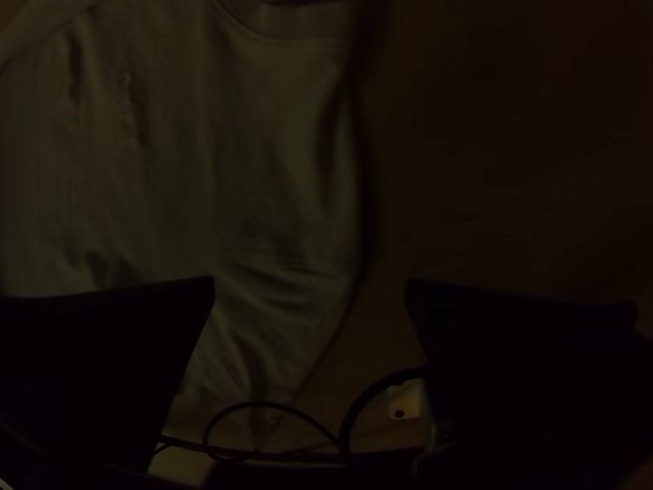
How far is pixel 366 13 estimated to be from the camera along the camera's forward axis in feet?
0.452

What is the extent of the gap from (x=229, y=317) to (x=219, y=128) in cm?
12.8

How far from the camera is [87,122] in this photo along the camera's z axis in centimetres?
17.4

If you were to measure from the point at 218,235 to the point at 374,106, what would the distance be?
123mm

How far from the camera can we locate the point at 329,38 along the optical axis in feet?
0.437

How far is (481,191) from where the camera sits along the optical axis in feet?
0.544

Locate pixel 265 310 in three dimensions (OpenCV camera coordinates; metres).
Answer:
(-0.041, 0.045, 0.204)

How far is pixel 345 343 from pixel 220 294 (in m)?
0.092

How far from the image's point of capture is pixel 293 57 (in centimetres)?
14.2

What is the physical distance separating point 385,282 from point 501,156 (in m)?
0.104

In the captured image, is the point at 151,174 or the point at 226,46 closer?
the point at 226,46

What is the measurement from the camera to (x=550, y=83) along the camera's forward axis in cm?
13.8

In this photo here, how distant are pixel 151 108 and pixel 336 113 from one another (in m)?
0.123

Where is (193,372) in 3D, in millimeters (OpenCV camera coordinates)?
(-111, 112, 234)

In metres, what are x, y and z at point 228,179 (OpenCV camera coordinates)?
(-0.059, -0.039, 0.178)

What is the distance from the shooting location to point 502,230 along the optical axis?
172 millimetres

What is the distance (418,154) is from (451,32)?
7.7 centimetres

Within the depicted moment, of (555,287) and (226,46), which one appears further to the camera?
(555,287)

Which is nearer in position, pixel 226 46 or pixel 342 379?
pixel 226 46

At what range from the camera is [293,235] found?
0.606 ft

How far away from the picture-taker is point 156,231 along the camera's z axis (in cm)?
19.5
